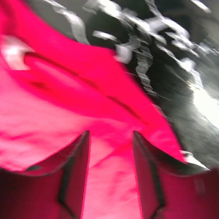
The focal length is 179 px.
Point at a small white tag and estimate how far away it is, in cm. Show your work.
Position in the image: (12, 52)
Edge pixels: (12, 69), (19, 40)
Size in pixels = √((19 - 12)² + (69 - 40)²) = 30 px
Physical size ≈ 2.9 cm
Distance from the camera = focal length × physical size / size in pixels = 179 × 2.9 / 30 = 17.3 cm
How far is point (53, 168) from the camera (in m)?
0.074
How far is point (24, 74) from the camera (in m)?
0.174
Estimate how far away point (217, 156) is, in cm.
15.9
